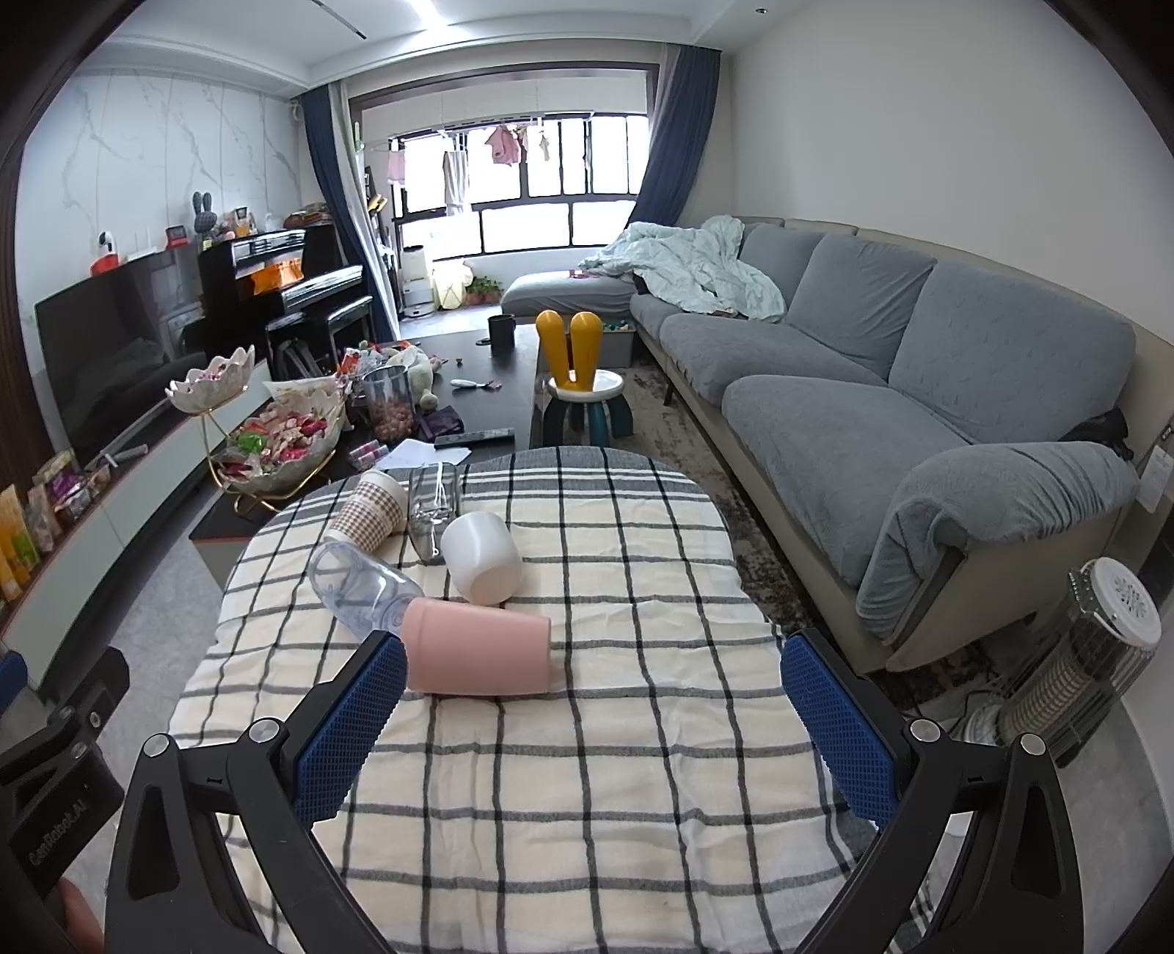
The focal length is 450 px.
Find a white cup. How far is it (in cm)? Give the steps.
Pixel: (481, 555)
Endpoints: (449, 575), (515, 544)
Size in the image = √((515 − 449)² + (575 − 544)²) = 73 px
Physical size ≈ 6.6 cm
Depth = focal length × physical size / size in the image = 450 × 6.6 / 73 = 40.7 cm
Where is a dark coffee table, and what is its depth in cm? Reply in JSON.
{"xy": [507, 373], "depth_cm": 119.9}
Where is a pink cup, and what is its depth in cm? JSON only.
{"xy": [481, 654], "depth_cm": 29.5}
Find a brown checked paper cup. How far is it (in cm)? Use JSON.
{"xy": [371, 505], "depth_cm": 44.0}
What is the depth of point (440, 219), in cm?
379.9
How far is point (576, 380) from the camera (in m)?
1.447
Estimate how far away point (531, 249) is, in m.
4.151
